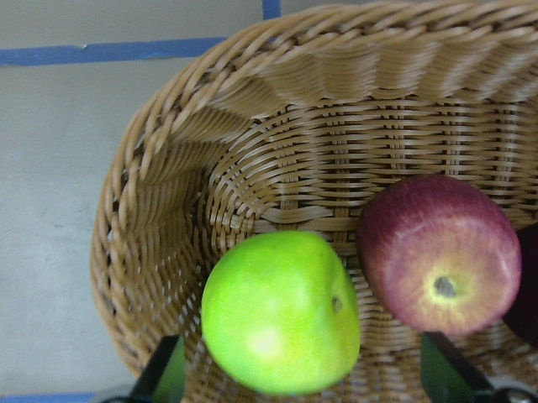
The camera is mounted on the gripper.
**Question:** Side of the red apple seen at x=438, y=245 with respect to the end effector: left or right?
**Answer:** right

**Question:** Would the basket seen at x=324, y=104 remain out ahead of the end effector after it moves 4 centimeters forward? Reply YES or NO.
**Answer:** YES

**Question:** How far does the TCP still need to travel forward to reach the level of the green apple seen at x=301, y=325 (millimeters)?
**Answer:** 20 millimeters

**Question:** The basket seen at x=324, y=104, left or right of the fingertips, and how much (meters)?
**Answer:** right 0.018 meters

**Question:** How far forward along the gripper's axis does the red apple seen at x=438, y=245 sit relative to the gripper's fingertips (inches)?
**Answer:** 0.6 inches

